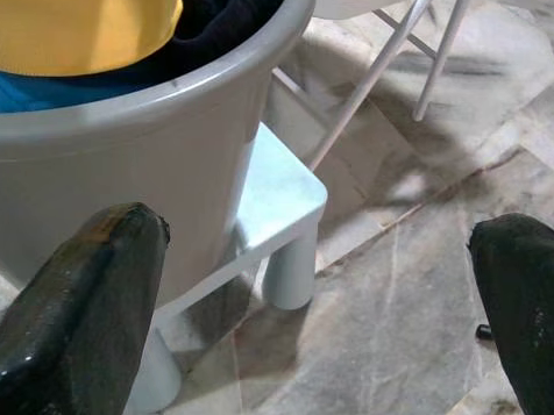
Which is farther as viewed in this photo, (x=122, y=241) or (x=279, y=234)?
(x=279, y=234)

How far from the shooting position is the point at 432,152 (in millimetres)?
1046

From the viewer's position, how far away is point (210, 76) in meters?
0.216

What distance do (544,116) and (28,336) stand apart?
133.4cm

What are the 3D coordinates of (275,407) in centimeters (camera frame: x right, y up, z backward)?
(-0.3, -30.8, -71.7)

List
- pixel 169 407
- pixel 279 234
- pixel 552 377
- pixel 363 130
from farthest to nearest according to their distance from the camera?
pixel 363 130, pixel 169 407, pixel 279 234, pixel 552 377

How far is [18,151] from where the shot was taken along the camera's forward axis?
7.45 inches

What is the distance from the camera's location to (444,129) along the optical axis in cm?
109.3

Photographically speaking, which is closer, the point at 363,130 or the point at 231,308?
the point at 231,308

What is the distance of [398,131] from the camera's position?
42.00 inches

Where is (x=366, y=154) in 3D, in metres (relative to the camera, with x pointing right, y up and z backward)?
(0.191, 0.114, -1.016)

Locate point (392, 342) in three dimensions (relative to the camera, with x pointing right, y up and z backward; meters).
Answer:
(0.198, -0.231, -0.795)

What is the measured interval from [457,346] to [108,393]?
2.742 feet

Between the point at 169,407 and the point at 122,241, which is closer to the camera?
the point at 122,241

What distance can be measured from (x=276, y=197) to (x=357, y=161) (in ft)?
1.560

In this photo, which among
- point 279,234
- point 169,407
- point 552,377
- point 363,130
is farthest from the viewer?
point 363,130

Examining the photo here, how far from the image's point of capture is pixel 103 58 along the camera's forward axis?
0.697ft

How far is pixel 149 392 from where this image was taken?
64.5cm

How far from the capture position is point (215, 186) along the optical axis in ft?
1.060

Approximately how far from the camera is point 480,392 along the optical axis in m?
0.766

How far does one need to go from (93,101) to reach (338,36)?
3.622 ft

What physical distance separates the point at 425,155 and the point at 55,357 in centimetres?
105.1

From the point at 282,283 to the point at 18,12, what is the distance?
0.576 meters
